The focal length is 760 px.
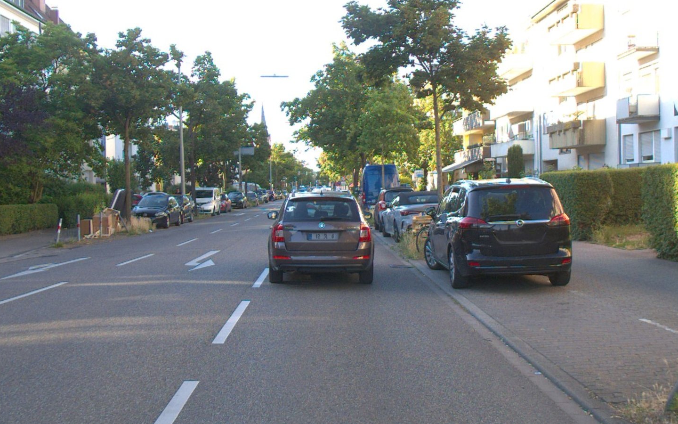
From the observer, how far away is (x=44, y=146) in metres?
30.5

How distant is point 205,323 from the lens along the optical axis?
868 cm

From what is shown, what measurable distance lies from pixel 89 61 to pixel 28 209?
619 centimetres

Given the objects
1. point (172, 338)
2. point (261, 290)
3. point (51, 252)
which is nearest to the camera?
point (172, 338)

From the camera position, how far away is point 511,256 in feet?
36.6

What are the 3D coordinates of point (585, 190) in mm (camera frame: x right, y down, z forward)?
(6412, -548, 19772)

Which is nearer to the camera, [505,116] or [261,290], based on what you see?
[261,290]

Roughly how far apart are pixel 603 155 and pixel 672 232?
2593 centimetres

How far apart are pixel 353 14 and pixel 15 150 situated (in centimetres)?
1302

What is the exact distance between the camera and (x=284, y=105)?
50.6m

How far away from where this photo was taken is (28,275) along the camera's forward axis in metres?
14.9

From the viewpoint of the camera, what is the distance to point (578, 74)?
38.2m

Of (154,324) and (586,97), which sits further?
(586,97)

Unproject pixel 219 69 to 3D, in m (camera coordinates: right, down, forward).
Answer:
(-7.16, -8.14, 45.32)

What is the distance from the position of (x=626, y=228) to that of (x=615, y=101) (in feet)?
60.1

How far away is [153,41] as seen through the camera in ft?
99.5

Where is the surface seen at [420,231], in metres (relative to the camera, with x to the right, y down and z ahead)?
(1.82, 0.41, 17.11)

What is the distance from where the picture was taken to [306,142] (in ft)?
204

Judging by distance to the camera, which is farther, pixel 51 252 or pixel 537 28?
pixel 537 28

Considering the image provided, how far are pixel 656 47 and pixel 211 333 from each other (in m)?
29.2

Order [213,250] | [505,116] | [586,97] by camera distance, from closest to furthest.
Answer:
[213,250], [586,97], [505,116]

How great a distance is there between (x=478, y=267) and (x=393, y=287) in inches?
58.0

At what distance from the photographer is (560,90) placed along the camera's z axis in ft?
133
